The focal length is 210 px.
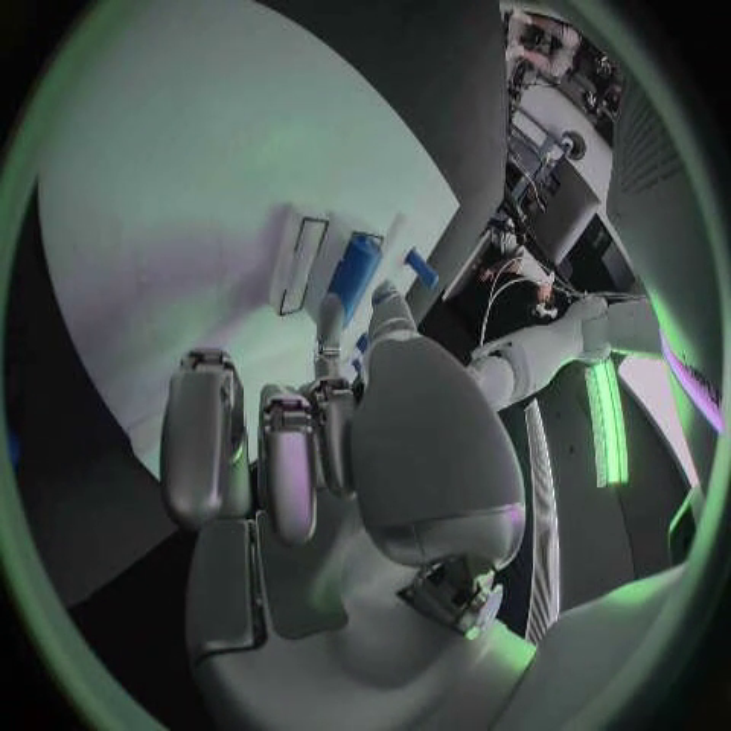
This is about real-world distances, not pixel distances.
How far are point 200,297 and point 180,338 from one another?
2.3cm

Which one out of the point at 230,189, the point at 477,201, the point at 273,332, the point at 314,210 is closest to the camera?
the point at 230,189

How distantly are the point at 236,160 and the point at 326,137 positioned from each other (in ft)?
0.152

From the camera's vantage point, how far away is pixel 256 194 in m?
0.075

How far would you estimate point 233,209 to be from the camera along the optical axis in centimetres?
7.1

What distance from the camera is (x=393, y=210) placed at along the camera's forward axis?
16.0 cm

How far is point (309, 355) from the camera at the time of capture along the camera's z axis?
8.90 inches

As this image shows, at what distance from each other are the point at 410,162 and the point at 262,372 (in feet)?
0.632

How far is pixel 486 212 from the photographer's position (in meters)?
0.425

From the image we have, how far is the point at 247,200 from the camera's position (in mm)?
73

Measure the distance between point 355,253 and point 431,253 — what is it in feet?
0.824

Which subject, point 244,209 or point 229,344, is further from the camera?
point 229,344

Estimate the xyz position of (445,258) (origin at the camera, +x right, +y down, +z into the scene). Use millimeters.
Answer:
(190, -189, 408)

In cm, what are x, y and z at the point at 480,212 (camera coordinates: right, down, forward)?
(28.4, -28.7, 38.2)

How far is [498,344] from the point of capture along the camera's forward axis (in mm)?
356

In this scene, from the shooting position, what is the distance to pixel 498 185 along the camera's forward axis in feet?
1.144

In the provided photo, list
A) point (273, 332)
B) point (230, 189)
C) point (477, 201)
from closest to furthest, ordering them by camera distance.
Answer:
point (230, 189)
point (273, 332)
point (477, 201)

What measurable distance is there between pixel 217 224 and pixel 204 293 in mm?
30

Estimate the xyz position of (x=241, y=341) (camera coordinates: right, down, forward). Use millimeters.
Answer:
(-84, -13, 129)

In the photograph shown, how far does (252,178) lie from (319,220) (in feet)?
0.129

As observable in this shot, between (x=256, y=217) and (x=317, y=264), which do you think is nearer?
(x=256, y=217)

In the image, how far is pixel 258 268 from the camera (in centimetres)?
10.3

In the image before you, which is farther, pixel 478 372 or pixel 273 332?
pixel 478 372
